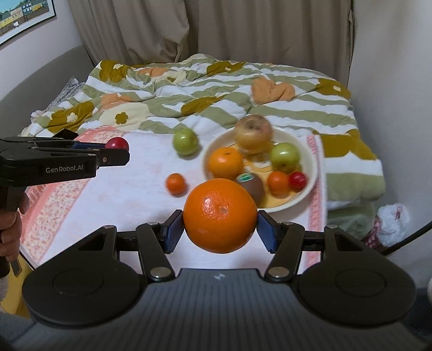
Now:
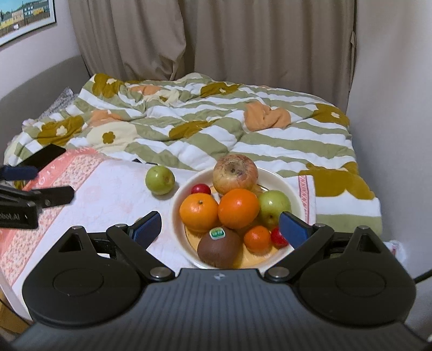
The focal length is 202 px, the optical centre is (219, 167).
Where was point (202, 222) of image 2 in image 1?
[229, 170]
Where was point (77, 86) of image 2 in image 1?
[82, 75]
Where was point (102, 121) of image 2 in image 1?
[112, 104]
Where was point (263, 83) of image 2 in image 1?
[266, 59]
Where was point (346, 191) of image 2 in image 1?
[350, 152]
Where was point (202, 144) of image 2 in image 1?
[215, 116]
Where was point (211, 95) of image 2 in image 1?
[217, 74]
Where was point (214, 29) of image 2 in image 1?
[216, 11]
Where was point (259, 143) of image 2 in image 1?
[267, 115]
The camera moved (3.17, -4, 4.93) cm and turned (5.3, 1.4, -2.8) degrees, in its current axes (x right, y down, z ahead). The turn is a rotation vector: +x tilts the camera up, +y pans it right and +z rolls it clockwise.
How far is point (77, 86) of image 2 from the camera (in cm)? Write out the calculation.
Same point in image 1: (82, 75)
Lens distortion: too large to triangulate
Depth by eye ≈ 132.1 cm
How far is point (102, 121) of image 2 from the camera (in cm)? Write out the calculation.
Same point in image 1: (112, 104)
Lens distortion: too large to triangulate
Depth by eye ≈ 91.9 cm
